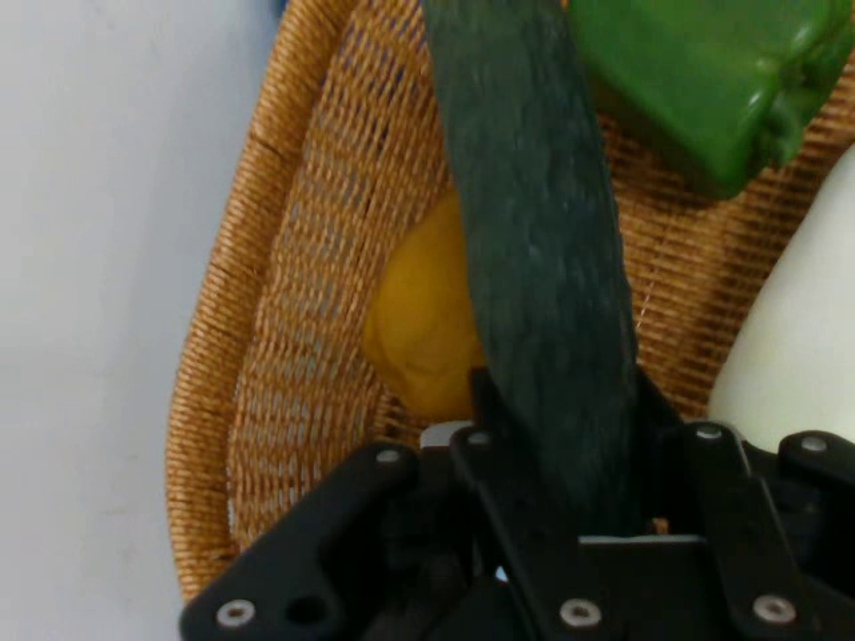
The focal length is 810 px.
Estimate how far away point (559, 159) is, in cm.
16.7
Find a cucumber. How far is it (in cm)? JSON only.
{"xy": [524, 139], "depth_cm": 16.7}
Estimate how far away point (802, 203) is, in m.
0.27
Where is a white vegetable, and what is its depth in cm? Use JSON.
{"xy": [784, 383], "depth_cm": 22.4}
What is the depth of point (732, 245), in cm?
27.4
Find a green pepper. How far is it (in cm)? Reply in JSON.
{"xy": [719, 83], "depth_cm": 23.0}
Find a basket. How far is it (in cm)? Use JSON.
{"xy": [342, 167], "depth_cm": 29.9}
